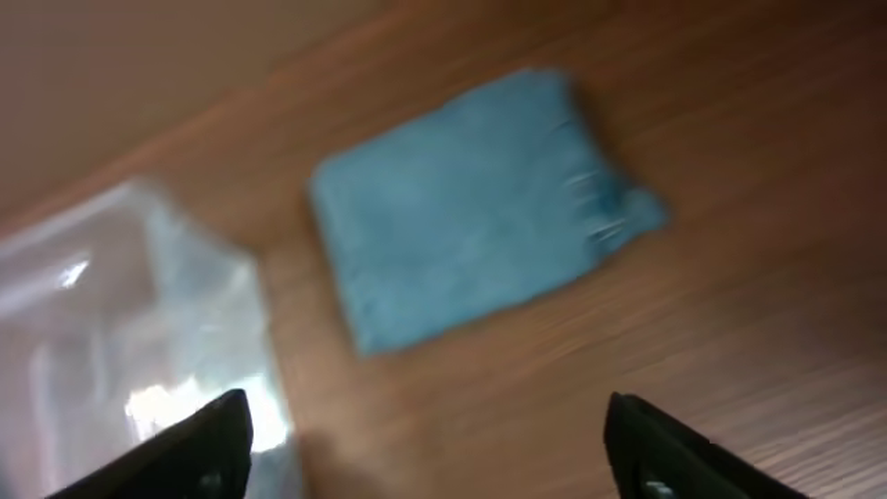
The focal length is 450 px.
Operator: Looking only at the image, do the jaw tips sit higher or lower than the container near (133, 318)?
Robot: lower
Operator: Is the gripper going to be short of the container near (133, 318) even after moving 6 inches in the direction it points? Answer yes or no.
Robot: yes
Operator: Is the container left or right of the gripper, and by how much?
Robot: 11.4 inches to the left
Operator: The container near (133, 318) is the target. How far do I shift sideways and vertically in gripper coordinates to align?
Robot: 11.4 inches to the left, 6.4 inches down
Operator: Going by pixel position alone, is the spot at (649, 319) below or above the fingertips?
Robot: above
